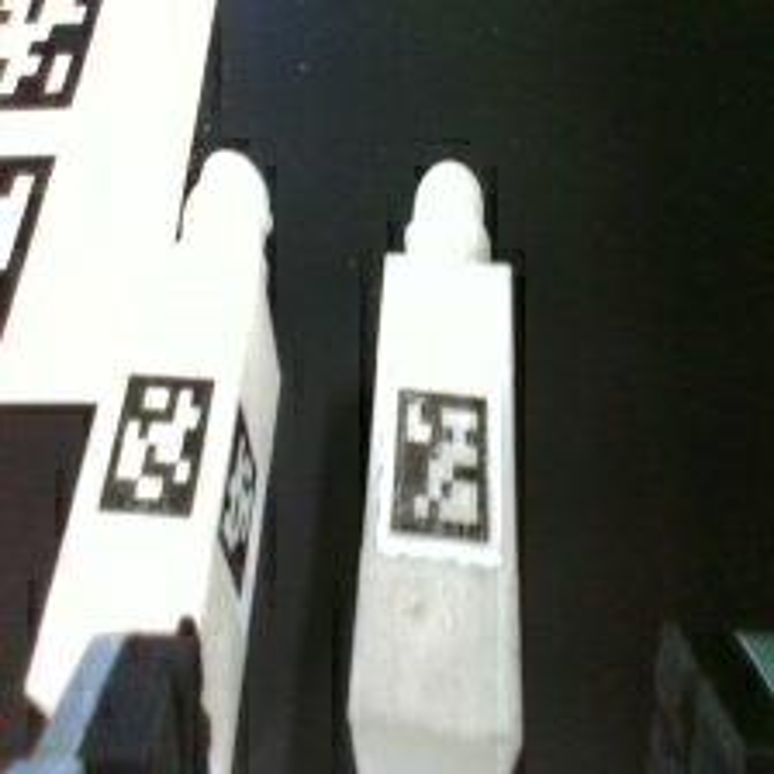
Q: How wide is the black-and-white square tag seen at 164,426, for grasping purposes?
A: ~1.8 centimetres
